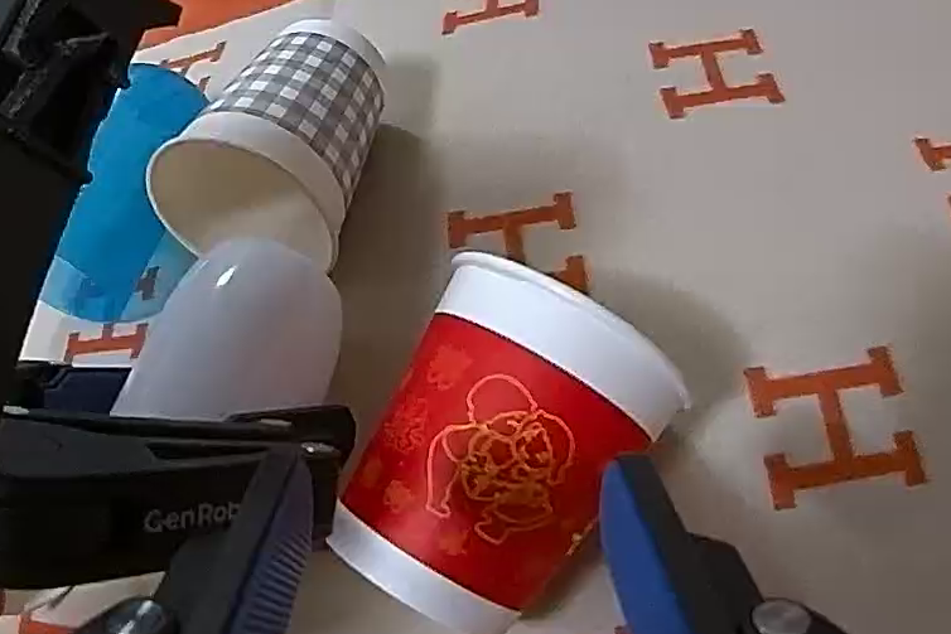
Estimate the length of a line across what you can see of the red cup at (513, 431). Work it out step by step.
True span ≈ 7.7 cm
Edges: (415, 607), (588, 300)
Apparent span = √((588 − 415)² + (607 − 300)²) = 352 px
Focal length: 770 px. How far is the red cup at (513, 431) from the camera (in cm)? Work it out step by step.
Depth = focal length × true span ÷ apparent span = 770 × 7.7 ÷ 352 = 16.8 cm
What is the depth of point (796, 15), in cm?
28.4
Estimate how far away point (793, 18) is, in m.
0.284
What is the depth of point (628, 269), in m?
0.243
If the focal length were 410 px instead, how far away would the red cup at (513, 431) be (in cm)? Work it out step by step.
Depth = focal length × true span ÷ apparent span = 410 × 7.7 ÷ 352 = 9.0 cm
